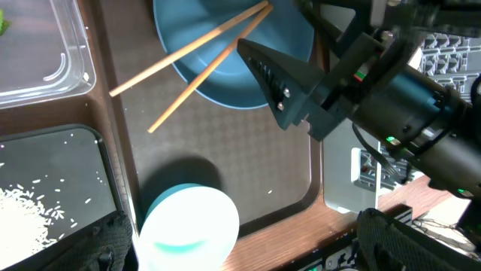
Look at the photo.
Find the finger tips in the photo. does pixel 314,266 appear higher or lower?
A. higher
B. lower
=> B.
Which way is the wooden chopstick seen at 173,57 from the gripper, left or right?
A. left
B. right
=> A.
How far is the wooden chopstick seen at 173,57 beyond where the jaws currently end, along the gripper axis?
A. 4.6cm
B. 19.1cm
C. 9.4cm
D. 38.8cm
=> B.
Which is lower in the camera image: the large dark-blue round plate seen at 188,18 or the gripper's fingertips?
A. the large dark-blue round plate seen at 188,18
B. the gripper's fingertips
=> B.
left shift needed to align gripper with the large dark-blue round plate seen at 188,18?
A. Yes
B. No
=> A.
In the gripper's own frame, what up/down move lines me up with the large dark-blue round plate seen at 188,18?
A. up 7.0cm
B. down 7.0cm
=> A.
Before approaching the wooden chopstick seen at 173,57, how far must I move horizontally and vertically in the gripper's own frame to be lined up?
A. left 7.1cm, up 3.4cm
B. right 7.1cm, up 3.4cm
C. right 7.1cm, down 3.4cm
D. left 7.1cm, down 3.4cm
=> A.
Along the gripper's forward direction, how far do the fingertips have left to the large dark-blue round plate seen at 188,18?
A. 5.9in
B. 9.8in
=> B.
